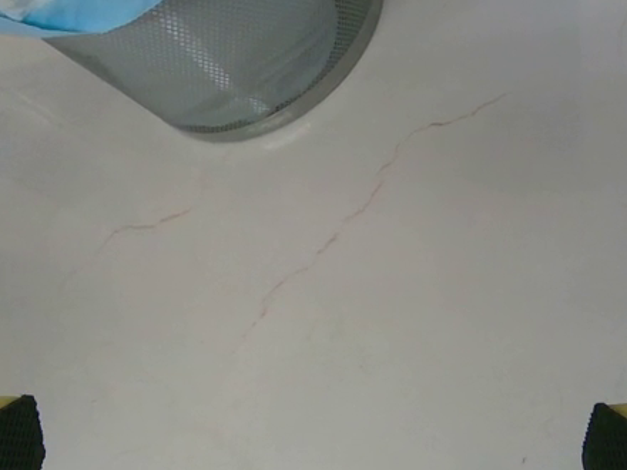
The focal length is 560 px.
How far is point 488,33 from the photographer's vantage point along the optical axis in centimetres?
35.6

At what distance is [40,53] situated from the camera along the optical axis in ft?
1.91

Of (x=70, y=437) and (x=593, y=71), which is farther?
(x=70, y=437)

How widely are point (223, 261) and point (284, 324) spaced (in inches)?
2.67

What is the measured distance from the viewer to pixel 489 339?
29.2cm

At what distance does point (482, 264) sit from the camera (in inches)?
12.10

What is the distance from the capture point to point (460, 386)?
290mm

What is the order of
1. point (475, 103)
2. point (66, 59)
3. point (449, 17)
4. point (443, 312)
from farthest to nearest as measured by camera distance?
point (66, 59)
point (449, 17)
point (475, 103)
point (443, 312)

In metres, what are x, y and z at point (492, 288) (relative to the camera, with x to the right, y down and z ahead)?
(0.095, 0.029, 0.301)

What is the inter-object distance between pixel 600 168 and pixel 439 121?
0.318 ft

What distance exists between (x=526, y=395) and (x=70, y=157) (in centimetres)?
41.8

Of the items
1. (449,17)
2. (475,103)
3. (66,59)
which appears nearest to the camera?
(475,103)

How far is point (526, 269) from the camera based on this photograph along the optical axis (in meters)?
0.30

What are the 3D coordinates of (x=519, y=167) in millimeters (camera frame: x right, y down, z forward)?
(116, -38, 317)

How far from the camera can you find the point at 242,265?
0.38 metres

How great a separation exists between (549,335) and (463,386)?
0.164 feet

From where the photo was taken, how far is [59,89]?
54.2 centimetres

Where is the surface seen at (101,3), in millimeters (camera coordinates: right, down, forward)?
(-96, -105, 251)

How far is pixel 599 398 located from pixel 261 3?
0.27 m

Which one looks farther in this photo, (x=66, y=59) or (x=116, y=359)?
(x=66, y=59)

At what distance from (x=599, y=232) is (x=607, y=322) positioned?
1.82 inches

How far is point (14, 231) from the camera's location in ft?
1.62
